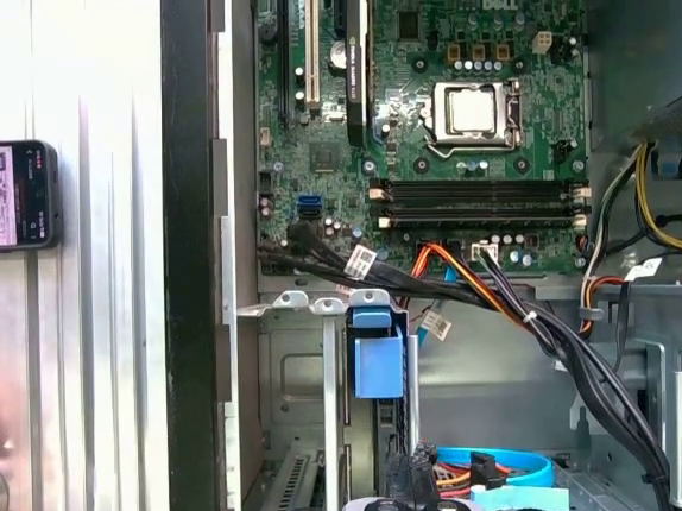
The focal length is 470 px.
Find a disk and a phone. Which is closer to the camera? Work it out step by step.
Disk: pixel (377, 357), depth ≈ 20.6 cm
Phone: pixel (25, 196), depth ≈ 33.7 cm
Compare the depths: 20.6 < 33.7
Answer: disk
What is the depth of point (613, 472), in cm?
32.5
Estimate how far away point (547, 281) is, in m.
0.360
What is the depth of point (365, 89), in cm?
27.6
